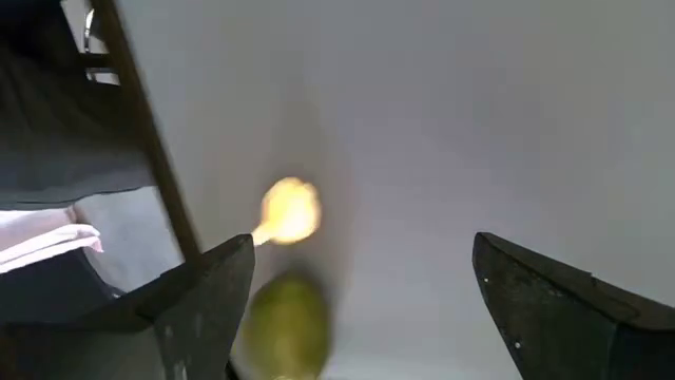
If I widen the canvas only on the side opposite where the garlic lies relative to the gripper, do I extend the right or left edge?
right
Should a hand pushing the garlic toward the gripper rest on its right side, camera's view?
no
